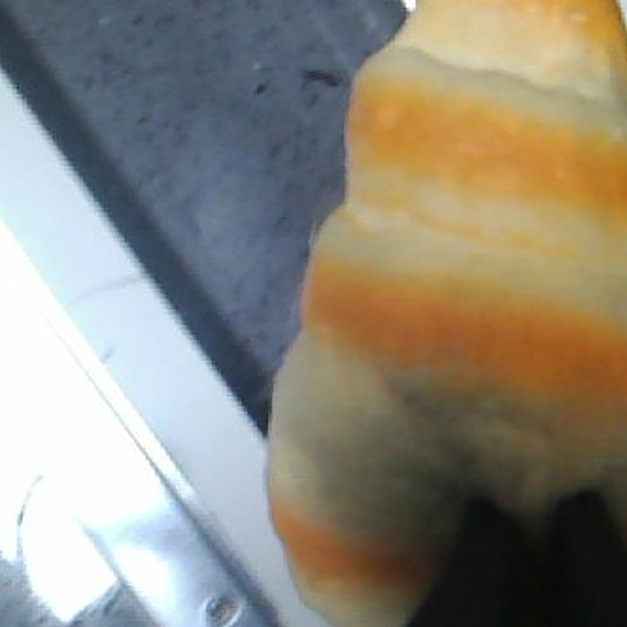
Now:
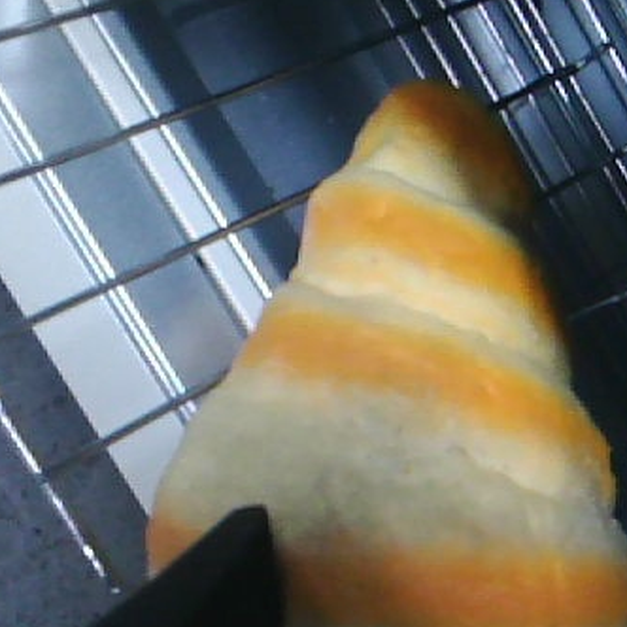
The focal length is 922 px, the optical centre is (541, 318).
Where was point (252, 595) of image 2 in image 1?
on the gripper
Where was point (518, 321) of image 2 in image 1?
moved
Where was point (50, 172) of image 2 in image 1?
out of view
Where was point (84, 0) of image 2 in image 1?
out of view
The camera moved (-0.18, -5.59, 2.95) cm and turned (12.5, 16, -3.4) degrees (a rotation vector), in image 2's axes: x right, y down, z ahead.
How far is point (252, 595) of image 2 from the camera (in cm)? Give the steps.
In image 1: it moves with the camera, so can't triangulate
Depth: about 9.9 cm
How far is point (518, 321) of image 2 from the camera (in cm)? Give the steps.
In image 1: it moved, so can't triangulate
Depth: about 14.6 cm
